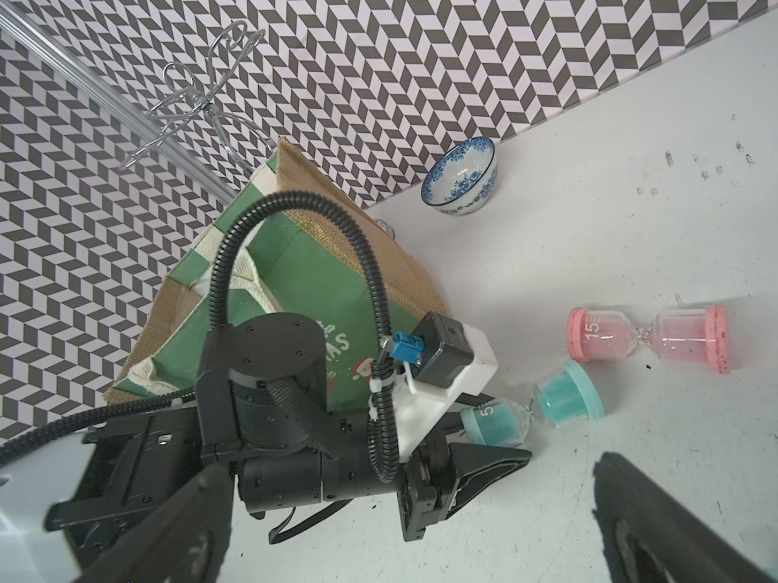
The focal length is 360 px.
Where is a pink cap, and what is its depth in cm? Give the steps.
Location: (715, 336)
Endpoints: (715, 305), (719, 372)
Span in pixels = √((719 − 715)² + (372 − 305)²) = 67 px
Physical span ≈ 4.3 cm
Distance = focal length × physical span / span in pixels = 360 × 4.3 / 67 = 23.1 cm
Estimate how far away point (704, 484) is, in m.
0.219
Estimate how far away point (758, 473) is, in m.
0.208
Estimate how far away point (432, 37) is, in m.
0.503
